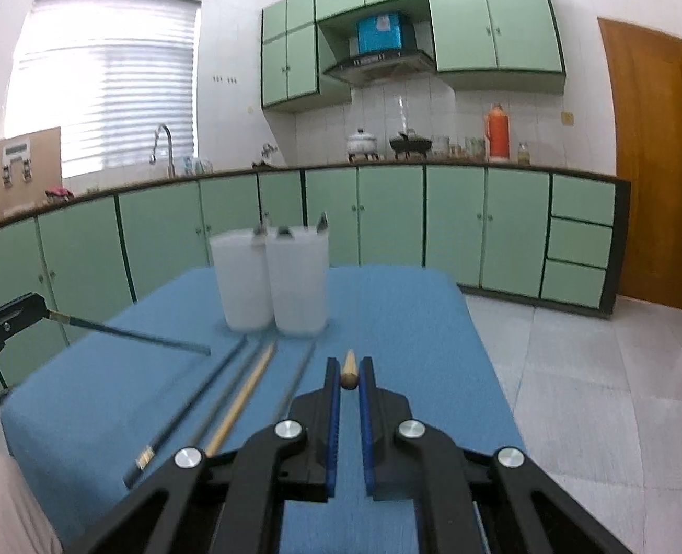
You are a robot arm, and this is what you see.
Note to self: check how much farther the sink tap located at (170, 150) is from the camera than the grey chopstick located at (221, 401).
About 1.50 m
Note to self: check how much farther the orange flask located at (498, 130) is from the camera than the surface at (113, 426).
About 1.25 m
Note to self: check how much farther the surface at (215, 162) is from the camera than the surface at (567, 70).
About 0.81 m
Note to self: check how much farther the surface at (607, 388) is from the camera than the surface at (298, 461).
About 0.78 m
